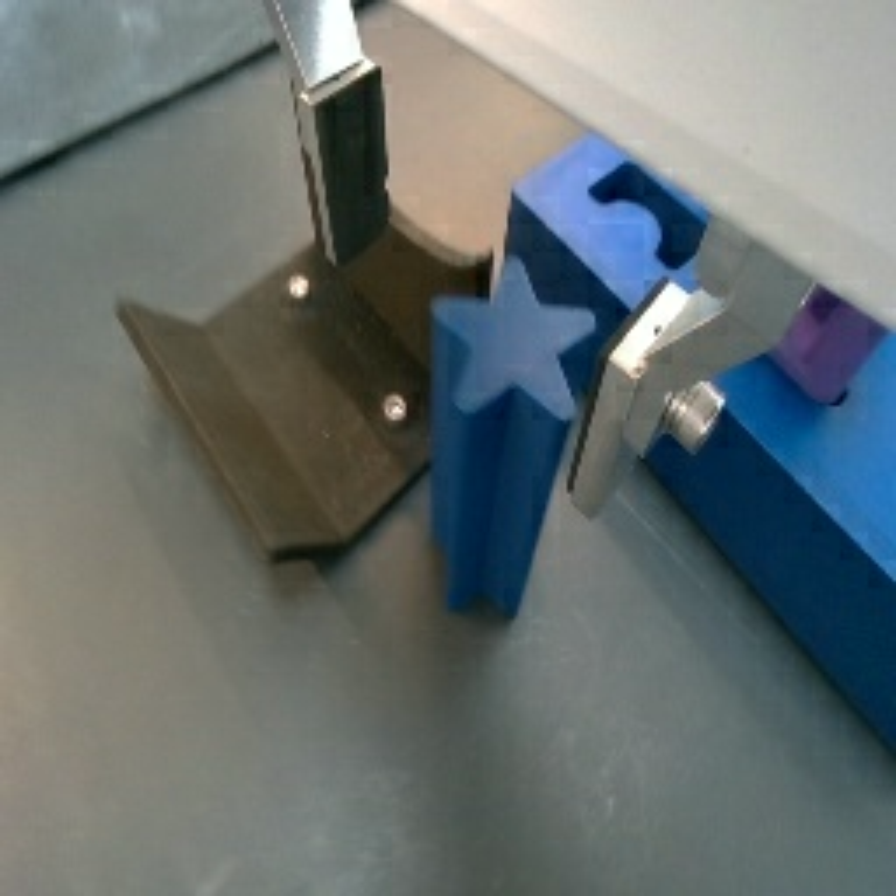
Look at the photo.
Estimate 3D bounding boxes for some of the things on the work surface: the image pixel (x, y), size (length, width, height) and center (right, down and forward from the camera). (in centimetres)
1. blue star-shaped block: [509, 372]; [4.0, 3.9, 9.9]; [1.4, 0.8, 18.1] cm

